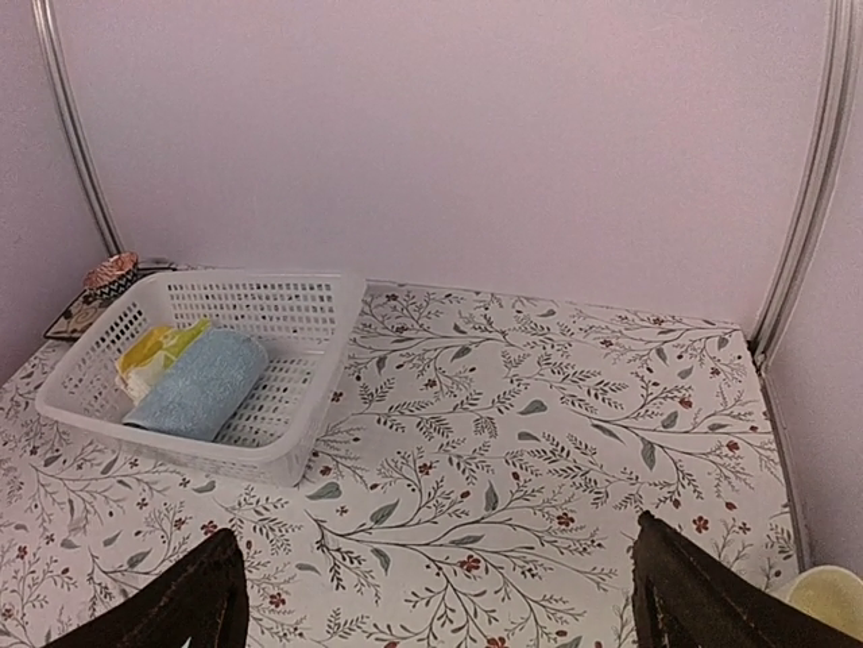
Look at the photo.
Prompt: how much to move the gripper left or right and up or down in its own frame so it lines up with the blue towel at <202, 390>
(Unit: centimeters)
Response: left 23.7 centimetres / down 16.0 centimetres

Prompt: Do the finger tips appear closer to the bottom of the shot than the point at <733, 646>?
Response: no

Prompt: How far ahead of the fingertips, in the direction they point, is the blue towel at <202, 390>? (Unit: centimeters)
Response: ~29.7 centimetres

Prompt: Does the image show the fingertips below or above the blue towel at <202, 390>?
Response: below

